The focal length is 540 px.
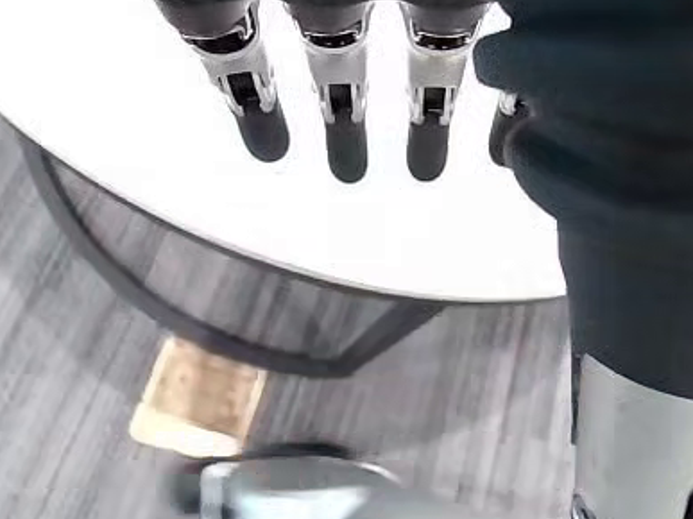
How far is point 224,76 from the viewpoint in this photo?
138 mm

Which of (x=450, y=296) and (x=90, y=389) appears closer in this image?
(x=450, y=296)

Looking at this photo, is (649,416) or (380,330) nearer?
(649,416)

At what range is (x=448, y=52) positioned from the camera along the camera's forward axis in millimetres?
129

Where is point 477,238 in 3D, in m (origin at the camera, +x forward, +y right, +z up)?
(0.215, 0.053, 0.008)

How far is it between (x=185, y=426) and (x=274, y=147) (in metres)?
0.43

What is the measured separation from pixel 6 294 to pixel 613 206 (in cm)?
60.1

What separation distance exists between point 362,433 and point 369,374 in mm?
62

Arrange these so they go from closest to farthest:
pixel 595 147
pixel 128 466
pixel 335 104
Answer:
pixel 595 147 → pixel 335 104 → pixel 128 466

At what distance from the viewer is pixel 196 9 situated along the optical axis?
10.4cm

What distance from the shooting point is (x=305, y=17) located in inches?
4.45

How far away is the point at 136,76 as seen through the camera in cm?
21.3

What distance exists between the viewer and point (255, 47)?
0.13 m

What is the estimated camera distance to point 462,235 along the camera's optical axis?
0.705 feet

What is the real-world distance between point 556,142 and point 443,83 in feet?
0.29

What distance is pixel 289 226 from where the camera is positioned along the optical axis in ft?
0.67

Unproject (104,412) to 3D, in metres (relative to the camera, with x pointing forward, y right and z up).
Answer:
(0.529, -0.228, -0.146)

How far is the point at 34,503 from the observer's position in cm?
49.9

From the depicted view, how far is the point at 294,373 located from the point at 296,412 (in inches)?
1.58

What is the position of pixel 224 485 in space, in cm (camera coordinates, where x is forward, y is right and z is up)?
(51.6, -11.6, -21.7)

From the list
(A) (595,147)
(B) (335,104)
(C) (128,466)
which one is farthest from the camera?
(C) (128,466)

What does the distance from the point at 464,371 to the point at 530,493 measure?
152 mm

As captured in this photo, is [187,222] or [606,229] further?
[187,222]
